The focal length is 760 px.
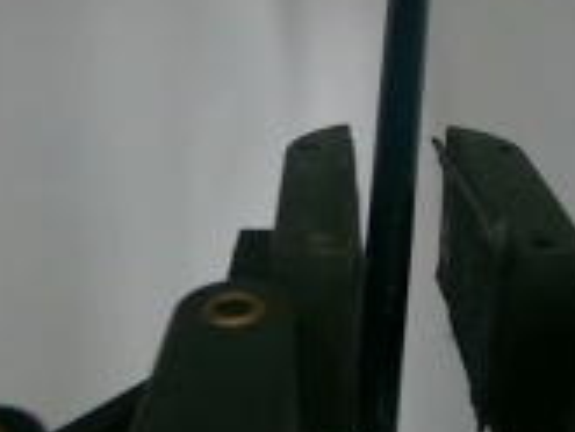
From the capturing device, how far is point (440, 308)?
0.198 metres

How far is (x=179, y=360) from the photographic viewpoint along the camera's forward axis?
2.59 inches

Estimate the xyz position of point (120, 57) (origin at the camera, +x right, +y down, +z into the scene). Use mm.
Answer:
(-46, -44, 210)

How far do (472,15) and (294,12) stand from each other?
0.172ft

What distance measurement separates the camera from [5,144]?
0.668 feet

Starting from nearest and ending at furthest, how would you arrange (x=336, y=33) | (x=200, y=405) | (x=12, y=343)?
(x=200, y=405), (x=12, y=343), (x=336, y=33)

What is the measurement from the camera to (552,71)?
0.213 meters

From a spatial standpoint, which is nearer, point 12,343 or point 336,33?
point 12,343

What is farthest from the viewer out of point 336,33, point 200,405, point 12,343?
point 336,33

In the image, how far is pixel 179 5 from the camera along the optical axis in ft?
0.701

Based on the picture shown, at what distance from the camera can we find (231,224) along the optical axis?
0.201 metres

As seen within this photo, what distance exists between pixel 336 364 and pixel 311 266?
0.010 meters

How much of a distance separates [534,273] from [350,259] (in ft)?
0.060

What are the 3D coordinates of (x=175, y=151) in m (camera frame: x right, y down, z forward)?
(-0.030, -0.018, 0.204)

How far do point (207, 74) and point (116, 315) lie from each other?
0.069m

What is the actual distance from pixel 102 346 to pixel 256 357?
0.446 feet

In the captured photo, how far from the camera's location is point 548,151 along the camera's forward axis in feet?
0.682

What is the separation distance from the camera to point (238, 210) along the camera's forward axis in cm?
20.2

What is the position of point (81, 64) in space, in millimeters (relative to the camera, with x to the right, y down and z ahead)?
(-56, -42, 209)

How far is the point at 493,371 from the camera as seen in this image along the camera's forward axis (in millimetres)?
79

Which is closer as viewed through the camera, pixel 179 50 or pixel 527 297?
pixel 527 297

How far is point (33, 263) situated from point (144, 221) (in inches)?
1.16

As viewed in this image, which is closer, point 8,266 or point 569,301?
point 569,301
